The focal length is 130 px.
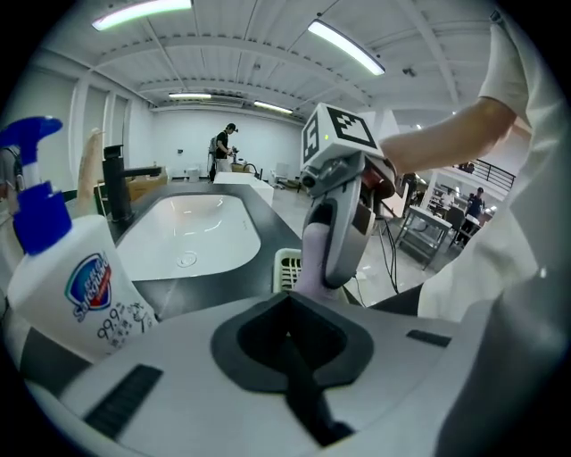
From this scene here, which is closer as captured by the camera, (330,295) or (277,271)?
(330,295)

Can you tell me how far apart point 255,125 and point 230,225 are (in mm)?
4923

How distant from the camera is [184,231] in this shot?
14.83 inches

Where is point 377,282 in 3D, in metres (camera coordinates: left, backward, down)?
(-1.193, -1.480, 0.727)

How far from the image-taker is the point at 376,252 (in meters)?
2.118

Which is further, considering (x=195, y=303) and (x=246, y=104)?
(x=246, y=104)

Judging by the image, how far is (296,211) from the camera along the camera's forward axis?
104.99 inches

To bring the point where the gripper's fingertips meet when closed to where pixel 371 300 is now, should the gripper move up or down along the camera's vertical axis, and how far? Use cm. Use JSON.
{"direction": "down", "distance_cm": 76.5}

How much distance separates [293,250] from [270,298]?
0.110 meters

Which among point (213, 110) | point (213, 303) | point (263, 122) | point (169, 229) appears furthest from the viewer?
point (263, 122)

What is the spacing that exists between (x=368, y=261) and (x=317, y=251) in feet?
7.218

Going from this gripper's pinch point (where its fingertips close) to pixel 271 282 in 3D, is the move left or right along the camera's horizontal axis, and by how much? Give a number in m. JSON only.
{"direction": "left", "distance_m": 0.027}

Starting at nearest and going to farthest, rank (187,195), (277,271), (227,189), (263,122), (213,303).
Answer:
1. (213,303)
2. (277,271)
3. (187,195)
4. (227,189)
5. (263,122)

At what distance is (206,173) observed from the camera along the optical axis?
399.6cm

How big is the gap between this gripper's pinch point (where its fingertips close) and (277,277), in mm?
50

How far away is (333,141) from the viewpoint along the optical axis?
0.315 ft

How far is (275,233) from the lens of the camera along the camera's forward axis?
27.5 centimetres

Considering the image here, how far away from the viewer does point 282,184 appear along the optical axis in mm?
4880

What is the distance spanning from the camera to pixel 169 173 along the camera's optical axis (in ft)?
11.449

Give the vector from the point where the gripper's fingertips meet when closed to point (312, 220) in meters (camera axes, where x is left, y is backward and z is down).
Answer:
(-0.022, -0.043, -0.060)

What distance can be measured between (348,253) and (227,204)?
0.470 m

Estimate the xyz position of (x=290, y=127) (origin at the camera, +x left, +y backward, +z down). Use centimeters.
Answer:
(-14.9, -428.0, -367.8)

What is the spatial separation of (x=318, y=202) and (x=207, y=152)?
16.499ft

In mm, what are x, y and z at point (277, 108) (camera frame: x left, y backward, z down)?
(240, -3092, -3385)

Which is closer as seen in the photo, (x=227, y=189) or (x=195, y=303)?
(x=195, y=303)

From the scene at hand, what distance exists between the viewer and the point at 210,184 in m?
0.615

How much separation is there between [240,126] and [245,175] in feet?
9.482
